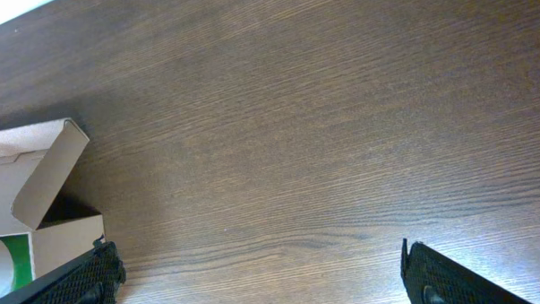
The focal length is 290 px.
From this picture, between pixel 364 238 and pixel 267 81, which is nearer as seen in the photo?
pixel 364 238

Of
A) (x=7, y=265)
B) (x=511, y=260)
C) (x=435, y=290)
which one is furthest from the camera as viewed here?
(x=7, y=265)

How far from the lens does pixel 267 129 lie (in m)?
0.354

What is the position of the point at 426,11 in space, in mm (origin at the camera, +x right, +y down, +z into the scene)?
(175, -157, 324)

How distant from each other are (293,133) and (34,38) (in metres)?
0.411

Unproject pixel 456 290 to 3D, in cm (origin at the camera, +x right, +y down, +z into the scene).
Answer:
(4.6, 3.4, 7.2)

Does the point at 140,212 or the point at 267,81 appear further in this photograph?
the point at 140,212

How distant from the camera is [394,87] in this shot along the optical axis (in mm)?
329

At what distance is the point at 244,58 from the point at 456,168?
273 millimetres

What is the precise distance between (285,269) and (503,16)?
0.367m

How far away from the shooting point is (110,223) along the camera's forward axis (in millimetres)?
391

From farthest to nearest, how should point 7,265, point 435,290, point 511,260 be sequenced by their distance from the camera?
point 7,265, point 511,260, point 435,290

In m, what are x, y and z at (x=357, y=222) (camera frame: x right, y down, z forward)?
(0.100, 0.081, 0.334)

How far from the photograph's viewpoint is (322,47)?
344 mm

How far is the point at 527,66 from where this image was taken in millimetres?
306

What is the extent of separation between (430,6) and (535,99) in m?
0.146

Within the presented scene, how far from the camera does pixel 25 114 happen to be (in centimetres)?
42.1

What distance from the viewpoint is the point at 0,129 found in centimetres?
43.0

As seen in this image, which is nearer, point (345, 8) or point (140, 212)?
point (345, 8)

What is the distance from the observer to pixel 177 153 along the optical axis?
0.375 metres

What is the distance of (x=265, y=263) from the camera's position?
352 millimetres

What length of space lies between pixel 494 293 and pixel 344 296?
1.001 ft

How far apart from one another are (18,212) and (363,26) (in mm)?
417
